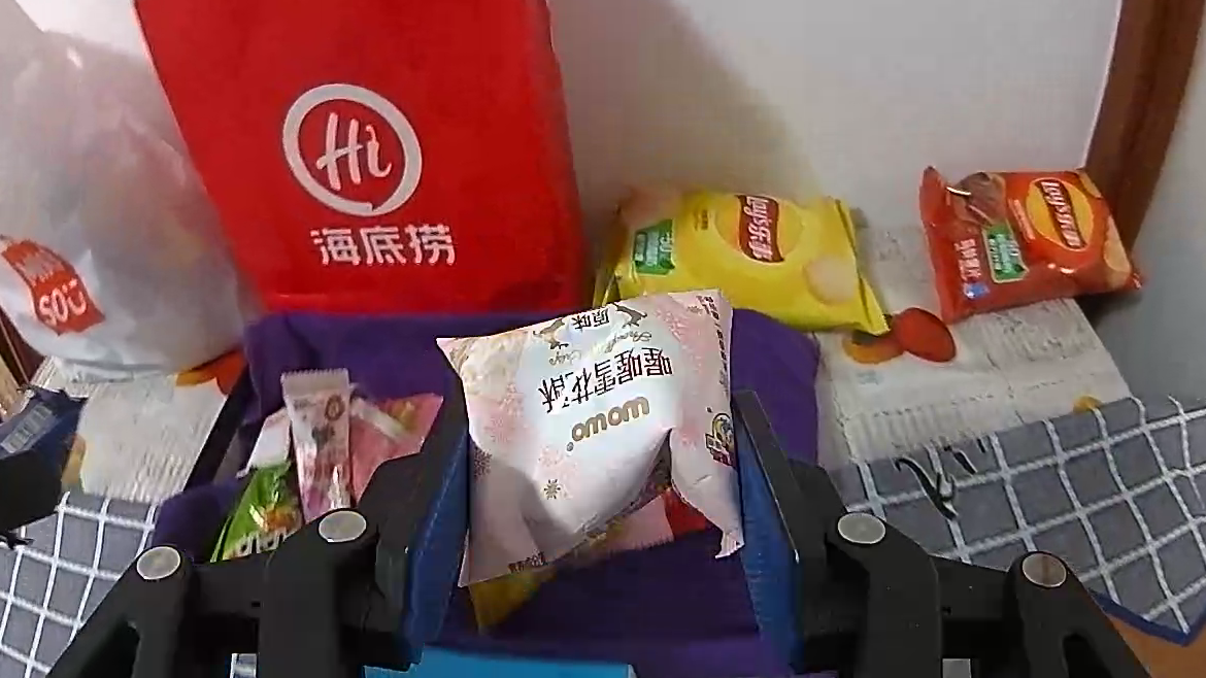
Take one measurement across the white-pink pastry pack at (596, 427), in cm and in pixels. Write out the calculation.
Physical span ≈ 3.8 cm
Edge pixels: (584, 311), (607, 529)
Apparent span = √((607 − 584)² + (529 − 311)²) = 219 px
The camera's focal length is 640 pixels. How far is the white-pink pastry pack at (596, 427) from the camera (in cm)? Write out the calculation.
Depth = focal length × physical span ÷ apparent span = 640 × 3.8 ÷ 219 = 11.1 cm
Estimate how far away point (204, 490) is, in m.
0.289
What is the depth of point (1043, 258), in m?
0.384
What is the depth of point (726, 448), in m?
0.102
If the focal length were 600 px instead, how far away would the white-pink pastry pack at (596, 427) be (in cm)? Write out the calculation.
Depth = focal length × physical span ÷ apparent span = 600 × 3.8 ÷ 219 = 10.4 cm
